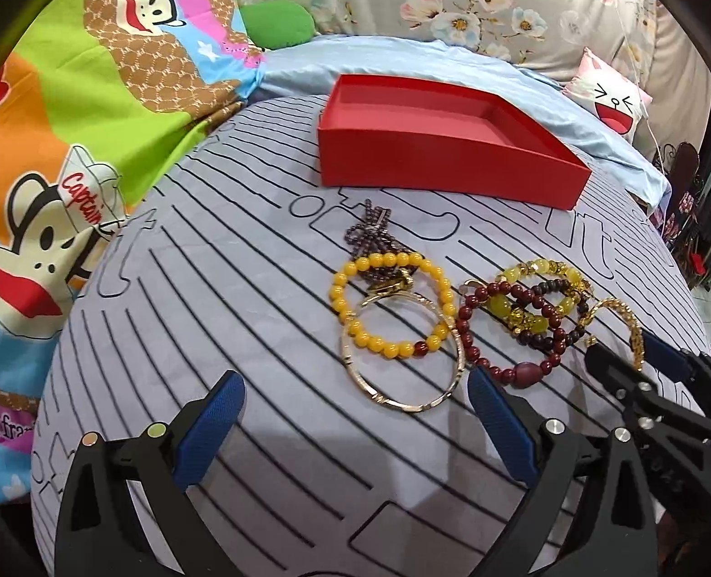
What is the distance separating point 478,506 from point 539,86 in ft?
3.995

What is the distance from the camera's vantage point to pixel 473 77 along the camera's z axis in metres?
0.455

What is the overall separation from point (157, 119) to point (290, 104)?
0.201 meters

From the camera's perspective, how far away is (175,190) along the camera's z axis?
0.211m

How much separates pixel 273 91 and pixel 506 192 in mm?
476

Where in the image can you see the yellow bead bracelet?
[390,307]

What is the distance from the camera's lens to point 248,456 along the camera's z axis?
0.099m

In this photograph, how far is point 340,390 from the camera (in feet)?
0.393

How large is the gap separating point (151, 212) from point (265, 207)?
115mm

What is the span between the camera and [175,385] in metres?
0.114

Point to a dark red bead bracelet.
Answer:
(503, 334)

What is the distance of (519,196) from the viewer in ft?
0.669

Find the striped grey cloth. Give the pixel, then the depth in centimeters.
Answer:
(217, 312), 14.0 centimeters

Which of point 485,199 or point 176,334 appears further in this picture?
point 485,199

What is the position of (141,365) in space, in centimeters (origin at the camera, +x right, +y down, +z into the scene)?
(-11.9, 4.3, 11.7)

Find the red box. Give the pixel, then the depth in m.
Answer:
(444, 144), 0.173 m

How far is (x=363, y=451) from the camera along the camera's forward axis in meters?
0.103

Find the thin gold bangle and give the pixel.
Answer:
(410, 408)

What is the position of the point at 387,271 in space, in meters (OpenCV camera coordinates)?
(0.017, -0.009, 0.152)

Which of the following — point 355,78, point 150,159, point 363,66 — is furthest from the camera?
point 363,66

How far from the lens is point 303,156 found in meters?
0.240
